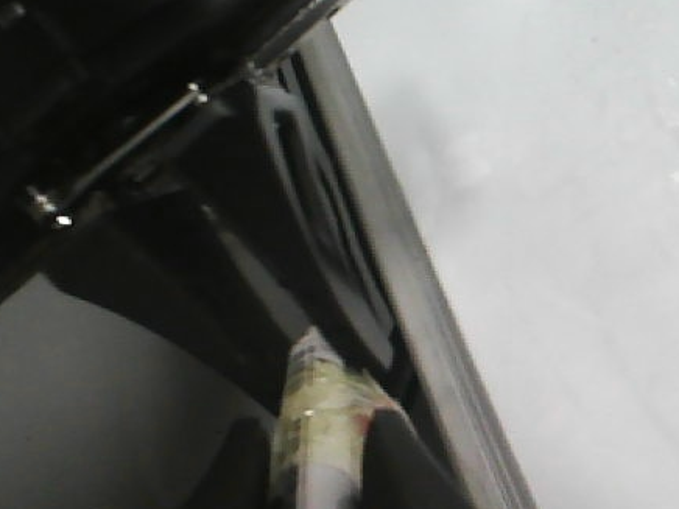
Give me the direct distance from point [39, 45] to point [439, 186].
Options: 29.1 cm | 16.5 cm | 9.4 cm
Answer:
16.5 cm
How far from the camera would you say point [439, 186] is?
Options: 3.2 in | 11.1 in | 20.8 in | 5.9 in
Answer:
11.1 in
